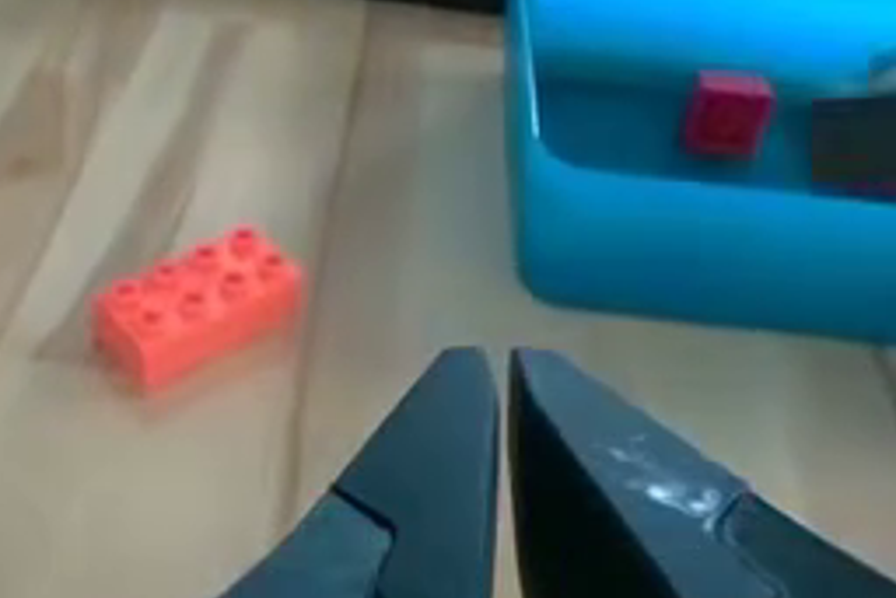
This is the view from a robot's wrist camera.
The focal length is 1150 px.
1. From the camera's spot, on which side of the red block located at [726, 117] should I tell someone to look for the orange block located at [183, 312], right or left?
(A) right
(B) left
B
2. Is the orange block located at [183, 312]'s center x pixel coordinate greater than the red block located at [726, 117]'s?
(A) yes
(B) no
B
